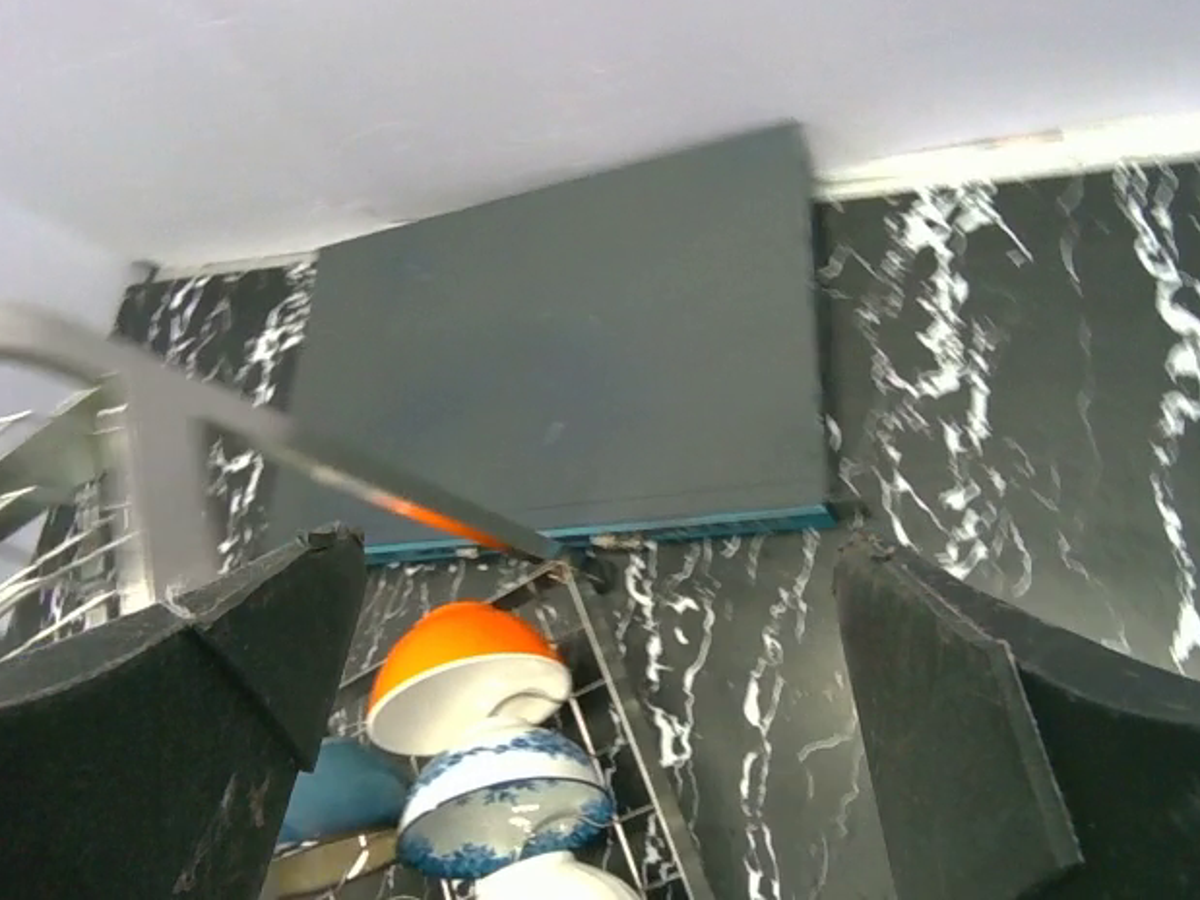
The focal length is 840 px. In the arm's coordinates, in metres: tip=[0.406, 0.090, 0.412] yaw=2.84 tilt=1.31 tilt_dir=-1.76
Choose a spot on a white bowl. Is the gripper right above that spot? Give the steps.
White bowl: pixel (506, 798)
Spot straight below the gripper: (896, 725)
Gap right in the image ≈ -0.189 m
Gap up in the image ≈ -0.037 m
Image right, in the arm's axes = (cos(yaw), sin(yaw)) = (cos(2.84), sin(2.84)) = (-0.955, 0.297)
Image up, in the arm's axes = (-sin(yaw), cos(yaw)) = (-0.297, -0.955)
Move = gap right × image right + gap up × image up = -0.189 × (-0.955, 0.297) + (-0.037) × (-0.297, -0.955) = (0.191, -0.021) m
Target = tip + move = (0.406, 0.090) + (0.191, -0.021) = (0.597, 0.069) m
Distance to move = √(0.191² + (-0.021)²) = 0.192 m
Lined up (within 0.02 m)? 0.192 ≥ 0.02, so no
